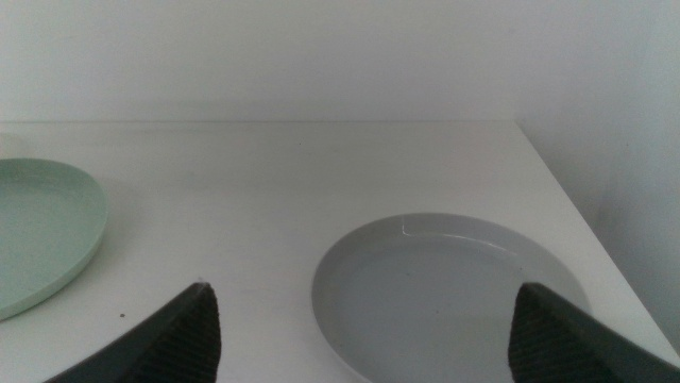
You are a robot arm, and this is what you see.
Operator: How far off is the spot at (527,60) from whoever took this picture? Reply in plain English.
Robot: I'd say 58.2cm.
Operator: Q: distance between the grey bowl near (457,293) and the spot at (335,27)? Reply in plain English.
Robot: It comes to 35.4cm.
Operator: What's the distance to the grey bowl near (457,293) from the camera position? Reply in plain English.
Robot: Looks like 35.1cm.
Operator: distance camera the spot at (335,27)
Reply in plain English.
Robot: Roughly 56.5cm from the viewpoint.
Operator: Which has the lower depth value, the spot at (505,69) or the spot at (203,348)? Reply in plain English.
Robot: It's the spot at (203,348).
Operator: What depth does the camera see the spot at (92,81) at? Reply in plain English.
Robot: It's about 60.3cm away.
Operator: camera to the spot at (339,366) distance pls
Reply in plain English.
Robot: It's roughly 29.6cm from the lens.
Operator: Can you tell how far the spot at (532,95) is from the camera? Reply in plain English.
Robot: Its depth is about 60.4cm.
